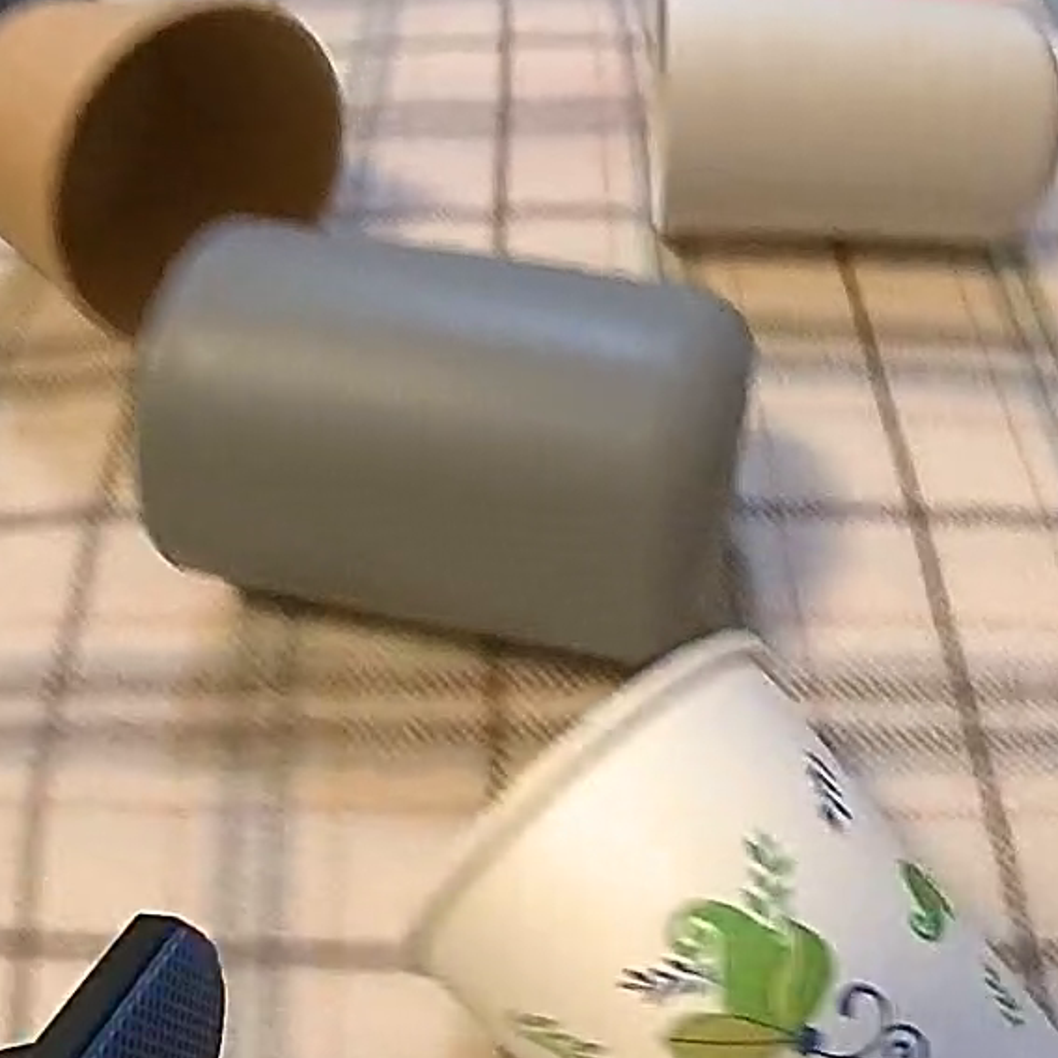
Input: Which one is closer to the lens, the white paper cup @ (685, 922) or the brown paper cup @ (103, 131), in this image?
Output: The white paper cup, I think.
Input: How wide is the grey cylinder @ (467, 443), so I know how far to open the claw? Answer in meters. A rough figure will do.
Output: The grey cylinder @ (467, 443): about 0.06 m.
